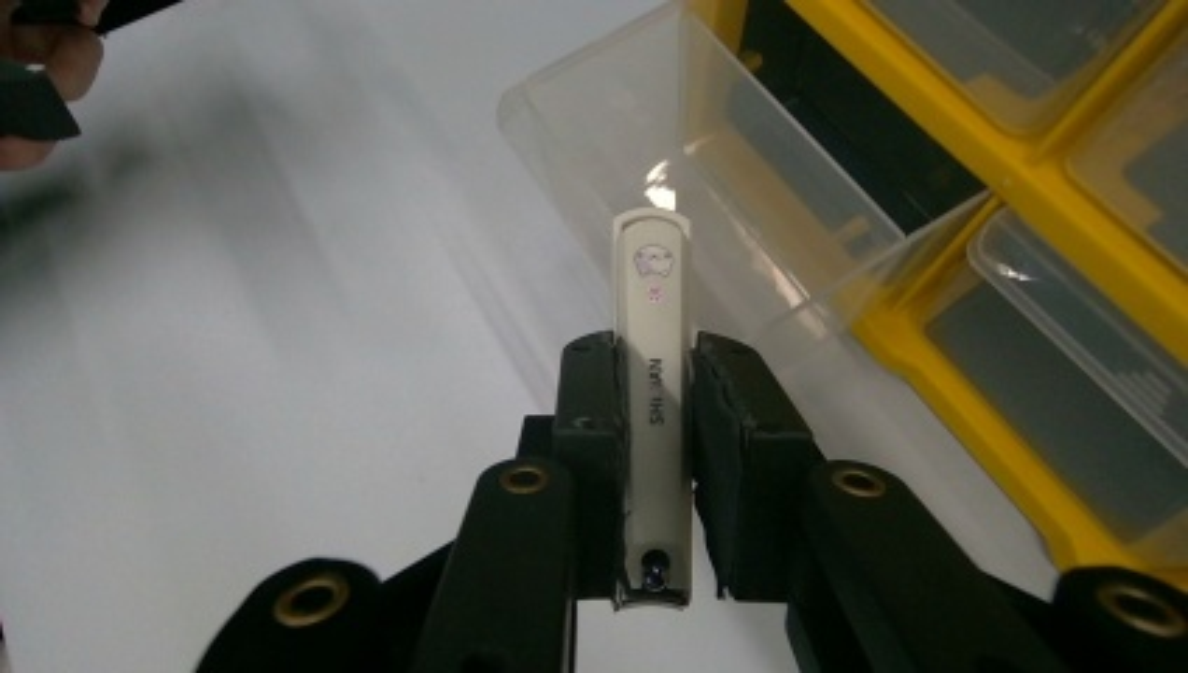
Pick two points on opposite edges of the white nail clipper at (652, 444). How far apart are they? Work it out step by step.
Physical span: about 5.9 cm
Edge pixels: (650, 208), (654, 601)
Apparent span = sqrt((654 - 650)^2 + (601 - 208)^2) = 393 px
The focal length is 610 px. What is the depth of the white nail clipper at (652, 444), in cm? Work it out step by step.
Depth = focal length * physical span / apparent span = 610 * 5.9 / 393 = 9.2 cm
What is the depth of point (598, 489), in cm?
7.2
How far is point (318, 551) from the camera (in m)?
0.25
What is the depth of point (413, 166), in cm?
32.1
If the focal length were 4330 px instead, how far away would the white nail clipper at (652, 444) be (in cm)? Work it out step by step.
Depth = focal length * physical span / apparent span = 4330 * 5.9 / 393 = 65.0 cm
